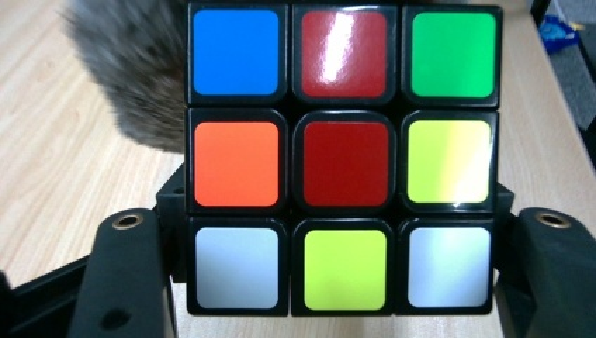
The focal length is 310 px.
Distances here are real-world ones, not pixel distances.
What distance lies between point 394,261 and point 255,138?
0.138 ft

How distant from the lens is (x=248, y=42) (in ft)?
0.218

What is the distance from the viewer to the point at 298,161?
6.8 cm

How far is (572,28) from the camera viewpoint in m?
1.092

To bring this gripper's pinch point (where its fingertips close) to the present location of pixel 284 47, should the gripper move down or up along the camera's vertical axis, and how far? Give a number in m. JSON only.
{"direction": "up", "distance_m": 0.033}

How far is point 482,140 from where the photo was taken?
0.221ft

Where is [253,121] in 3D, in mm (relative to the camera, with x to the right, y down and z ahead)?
(-9, -10, 68)

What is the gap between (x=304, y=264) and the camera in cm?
7.0

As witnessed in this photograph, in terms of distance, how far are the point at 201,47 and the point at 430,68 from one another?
0.164 feet

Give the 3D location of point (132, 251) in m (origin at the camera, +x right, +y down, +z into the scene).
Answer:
(-0.034, 0.017, 0.062)

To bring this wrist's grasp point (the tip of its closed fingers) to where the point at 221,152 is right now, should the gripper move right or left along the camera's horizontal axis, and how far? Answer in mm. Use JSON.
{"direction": "left", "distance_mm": 28}

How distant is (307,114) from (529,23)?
27.3 cm

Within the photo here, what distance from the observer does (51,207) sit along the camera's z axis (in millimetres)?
198

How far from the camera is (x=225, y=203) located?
0.069 m

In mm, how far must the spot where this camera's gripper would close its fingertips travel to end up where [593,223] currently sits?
150

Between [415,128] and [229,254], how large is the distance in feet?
0.166

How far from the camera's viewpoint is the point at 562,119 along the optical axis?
191 millimetres

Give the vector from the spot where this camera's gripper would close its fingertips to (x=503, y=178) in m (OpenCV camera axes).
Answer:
(0.109, -0.001, 0.061)

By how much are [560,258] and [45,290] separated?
0.104 metres

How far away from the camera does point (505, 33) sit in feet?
0.779

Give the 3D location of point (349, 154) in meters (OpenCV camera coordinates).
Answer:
(0.012, -0.003, 0.067)

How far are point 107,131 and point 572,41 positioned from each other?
58.02 inches
